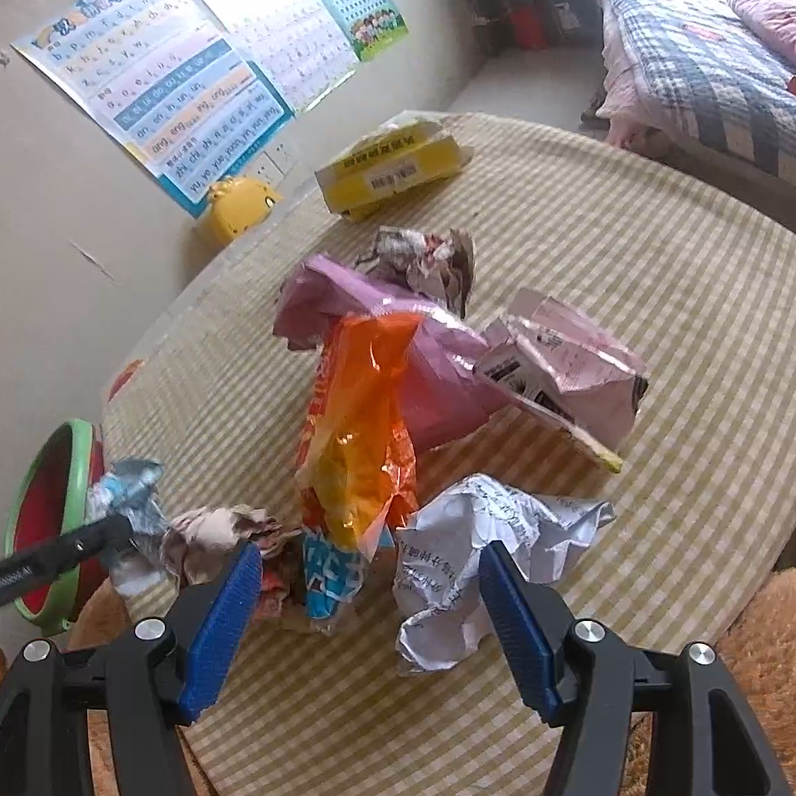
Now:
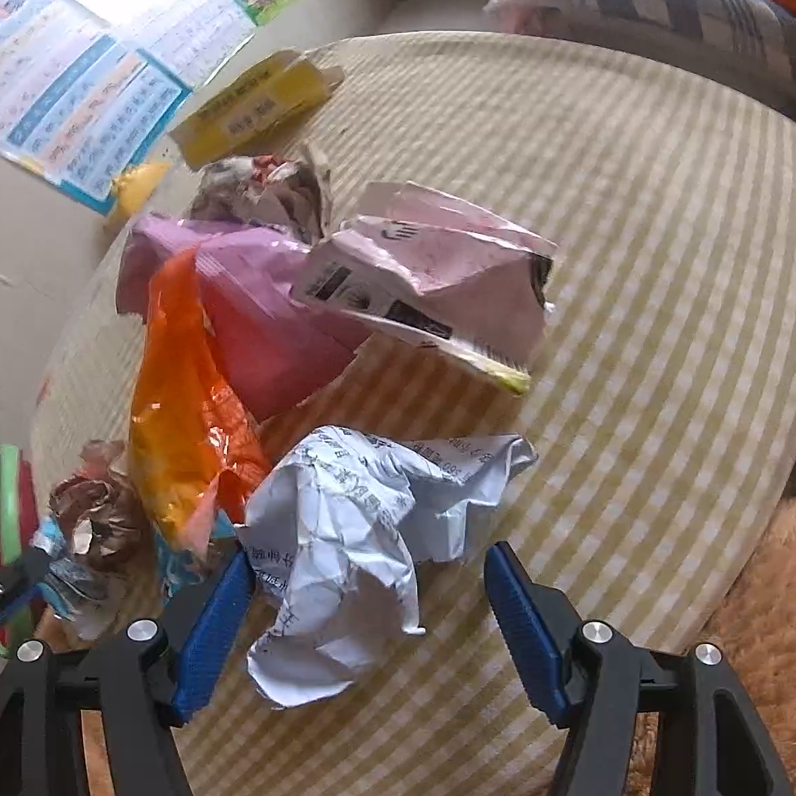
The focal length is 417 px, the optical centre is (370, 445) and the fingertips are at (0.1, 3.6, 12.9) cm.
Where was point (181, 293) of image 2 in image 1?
[396, 351]
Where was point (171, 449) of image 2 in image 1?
[360, 470]
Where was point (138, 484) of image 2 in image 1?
[321, 493]
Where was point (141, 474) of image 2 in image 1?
[330, 486]
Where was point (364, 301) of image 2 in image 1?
[521, 387]
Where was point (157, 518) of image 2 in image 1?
[334, 523]
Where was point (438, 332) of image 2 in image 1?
[567, 419]
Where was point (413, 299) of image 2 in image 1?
[553, 393]
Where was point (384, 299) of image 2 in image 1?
[534, 388]
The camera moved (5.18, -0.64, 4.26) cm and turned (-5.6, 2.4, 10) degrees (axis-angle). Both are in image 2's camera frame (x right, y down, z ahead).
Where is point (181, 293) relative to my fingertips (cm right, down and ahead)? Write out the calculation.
In image 1: (396, 351)
Lens distortion: too large to triangulate
Estimated depth: about 11.0 cm
Right of the camera: about -5.7 cm
Down from the camera: about -4.6 cm
Offset = (right, down, depth) - fingertips = (-5.7, -4.6, 11.0) - (0.1, 3.6, 12.9) = (-5.8, -8.2, -1.9) cm
Between the fingers? no
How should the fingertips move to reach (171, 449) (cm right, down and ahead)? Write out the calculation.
In image 1: (360, 470)
Lens distortion: too large to triangulate
Estimated depth: about 11.9 cm
Right of the camera: about -6.2 cm
Down from the camera: about 0.1 cm
Offset = (right, down, depth) - fingertips = (-6.2, 0.1, 11.9) - (0.1, 3.6, 12.9) = (-6.3, -3.5, -1.0) cm
Between the fingers? no
